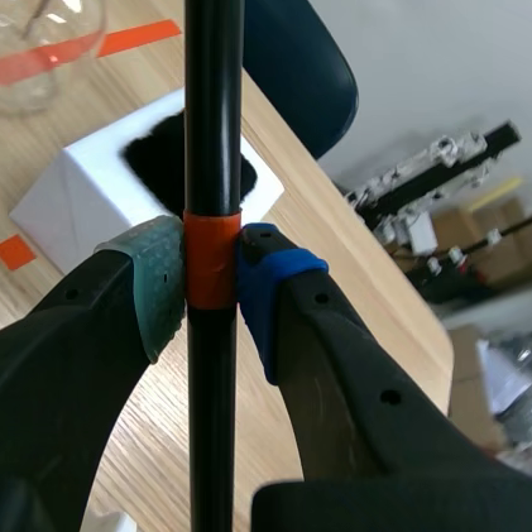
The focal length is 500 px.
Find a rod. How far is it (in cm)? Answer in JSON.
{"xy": [214, 115], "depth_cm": 10.8}
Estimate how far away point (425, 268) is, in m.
2.218
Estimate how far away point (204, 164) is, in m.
0.111
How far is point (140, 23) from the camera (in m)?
0.502
